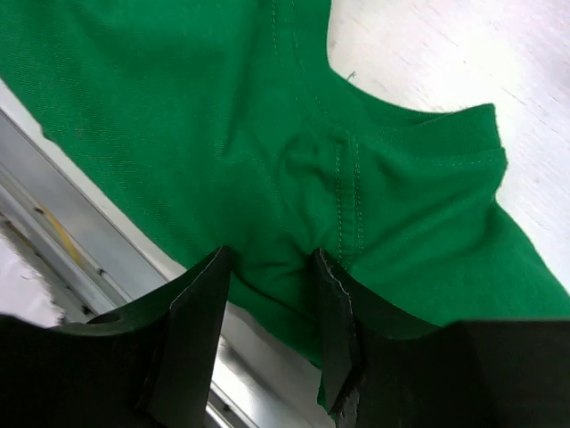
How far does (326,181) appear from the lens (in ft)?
0.46

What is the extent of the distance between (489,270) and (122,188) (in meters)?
0.15

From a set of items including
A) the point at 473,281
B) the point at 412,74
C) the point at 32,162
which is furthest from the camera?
the point at 32,162

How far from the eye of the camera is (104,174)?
150mm

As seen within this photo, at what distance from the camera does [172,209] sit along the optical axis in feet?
0.48

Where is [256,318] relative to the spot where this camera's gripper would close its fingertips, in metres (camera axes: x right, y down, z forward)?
(-0.007, 0.027, 0.004)

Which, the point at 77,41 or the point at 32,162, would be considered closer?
the point at 77,41

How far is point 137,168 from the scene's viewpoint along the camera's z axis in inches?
5.77

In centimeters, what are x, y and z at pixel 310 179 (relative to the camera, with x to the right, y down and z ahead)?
(1.0, -1.6, 14.3)

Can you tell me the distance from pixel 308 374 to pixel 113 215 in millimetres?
120

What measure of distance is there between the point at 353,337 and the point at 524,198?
0.12m

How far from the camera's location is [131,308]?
85 mm

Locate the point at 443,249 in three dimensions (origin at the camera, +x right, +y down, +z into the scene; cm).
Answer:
(6.3, 1.2, 13.9)

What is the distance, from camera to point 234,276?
150 millimetres

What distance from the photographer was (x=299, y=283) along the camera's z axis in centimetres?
14.7

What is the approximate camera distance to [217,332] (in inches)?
5.04

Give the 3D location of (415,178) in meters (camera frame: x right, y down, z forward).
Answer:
(0.051, -0.016, 0.136)

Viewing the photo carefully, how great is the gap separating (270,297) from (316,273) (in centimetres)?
2.8

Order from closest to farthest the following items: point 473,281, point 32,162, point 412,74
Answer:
point 473,281, point 412,74, point 32,162

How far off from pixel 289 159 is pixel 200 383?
8.8cm

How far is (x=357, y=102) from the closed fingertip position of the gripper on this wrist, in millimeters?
77

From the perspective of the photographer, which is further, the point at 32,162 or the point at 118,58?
the point at 32,162

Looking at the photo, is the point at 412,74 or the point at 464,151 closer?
the point at 464,151

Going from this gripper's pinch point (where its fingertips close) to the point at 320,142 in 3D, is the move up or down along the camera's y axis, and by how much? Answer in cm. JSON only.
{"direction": "up", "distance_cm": 4.8}

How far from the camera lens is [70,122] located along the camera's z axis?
0.15m

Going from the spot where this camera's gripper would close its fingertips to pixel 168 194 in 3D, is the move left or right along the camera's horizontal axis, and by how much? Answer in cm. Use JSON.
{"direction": "left", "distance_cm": 4.3}

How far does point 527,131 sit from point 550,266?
59mm
